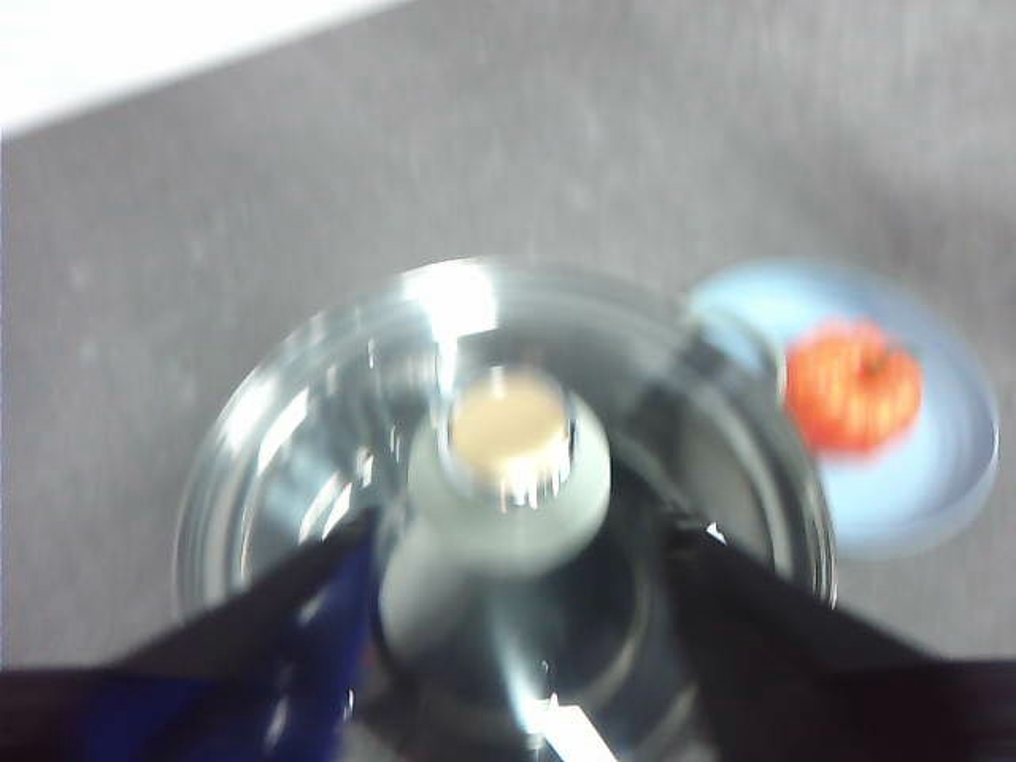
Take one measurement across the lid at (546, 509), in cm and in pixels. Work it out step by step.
Physical size: about 24.3 cm
Edge pixels: (184, 509), (824, 509)
Size in pixels = 824 - 184 = 640 px
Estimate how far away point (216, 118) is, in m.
0.618
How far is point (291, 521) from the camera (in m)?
0.304
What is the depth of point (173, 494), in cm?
42.4
